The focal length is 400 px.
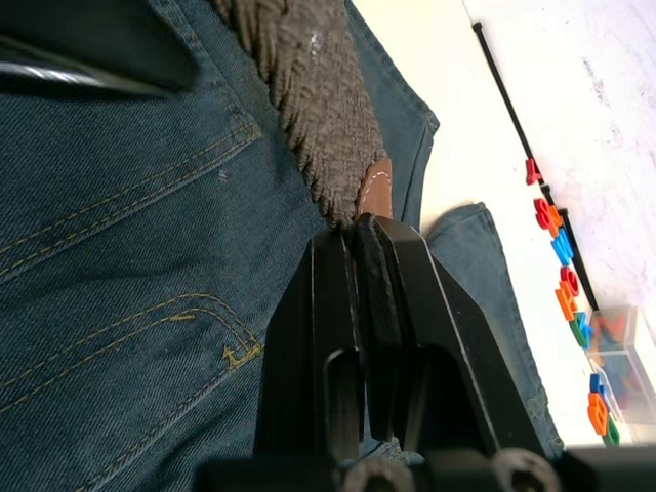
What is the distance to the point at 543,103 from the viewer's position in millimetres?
554

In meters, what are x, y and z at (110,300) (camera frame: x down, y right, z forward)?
(0.023, -0.085, 0.156)

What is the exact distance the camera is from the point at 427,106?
40.0cm

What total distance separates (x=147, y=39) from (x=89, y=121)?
12.5 centimetres

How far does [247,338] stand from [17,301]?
0.293 ft

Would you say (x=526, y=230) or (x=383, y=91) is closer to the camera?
(x=383, y=91)

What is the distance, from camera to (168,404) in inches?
6.10

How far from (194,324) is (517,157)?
542mm

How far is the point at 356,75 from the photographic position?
0.099 meters

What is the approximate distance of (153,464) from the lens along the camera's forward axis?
0.146 metres

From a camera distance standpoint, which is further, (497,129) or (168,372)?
(497,129)

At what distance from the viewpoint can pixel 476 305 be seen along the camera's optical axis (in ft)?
0.222

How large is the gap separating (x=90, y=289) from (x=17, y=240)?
2.9 cm

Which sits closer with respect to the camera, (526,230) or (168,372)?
(168,372)

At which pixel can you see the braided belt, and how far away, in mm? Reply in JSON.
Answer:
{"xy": [306, 82], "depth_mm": 77}

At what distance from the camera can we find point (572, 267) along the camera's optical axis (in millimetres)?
607

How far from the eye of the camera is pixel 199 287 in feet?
0.595

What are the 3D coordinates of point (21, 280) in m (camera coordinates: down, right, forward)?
(0.014, -0.108, 0.140)
